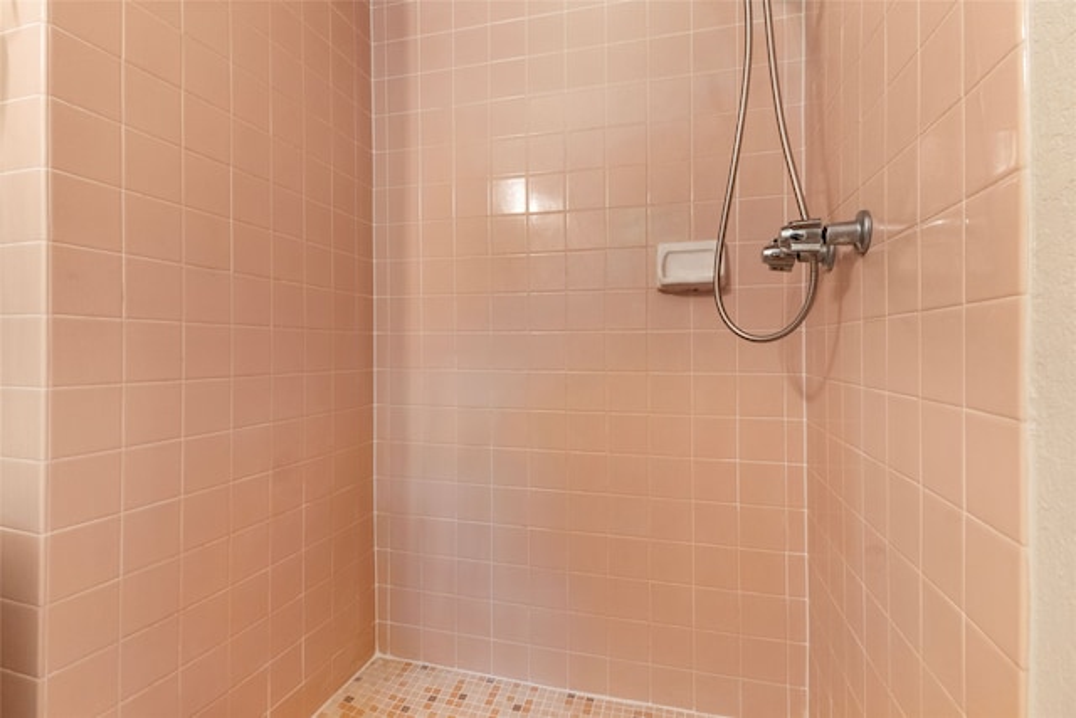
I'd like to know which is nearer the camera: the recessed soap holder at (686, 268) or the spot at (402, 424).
recessed soap holder at (686, 268)
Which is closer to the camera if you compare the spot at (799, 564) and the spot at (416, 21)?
spot at (799, 564)
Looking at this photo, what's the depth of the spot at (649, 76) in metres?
1.28
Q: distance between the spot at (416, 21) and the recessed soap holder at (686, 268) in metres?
0.89
